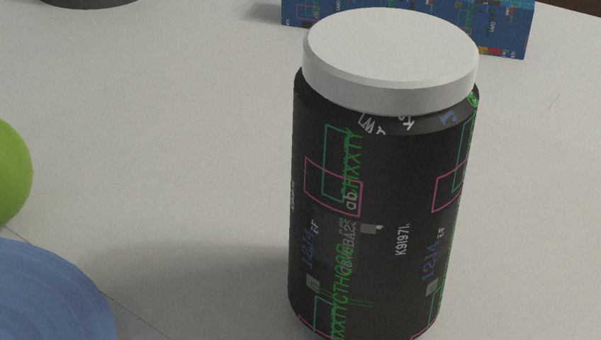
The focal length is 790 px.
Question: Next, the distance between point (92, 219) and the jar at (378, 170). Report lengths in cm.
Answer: 20.2cm

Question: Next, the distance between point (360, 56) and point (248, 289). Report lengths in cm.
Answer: 15.0cm

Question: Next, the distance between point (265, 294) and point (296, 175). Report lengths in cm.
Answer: 8.7cm

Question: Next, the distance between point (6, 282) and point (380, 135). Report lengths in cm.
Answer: 20.3cm

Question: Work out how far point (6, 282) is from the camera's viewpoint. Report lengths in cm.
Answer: 37.8cm

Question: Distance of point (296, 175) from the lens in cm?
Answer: 33.3cm

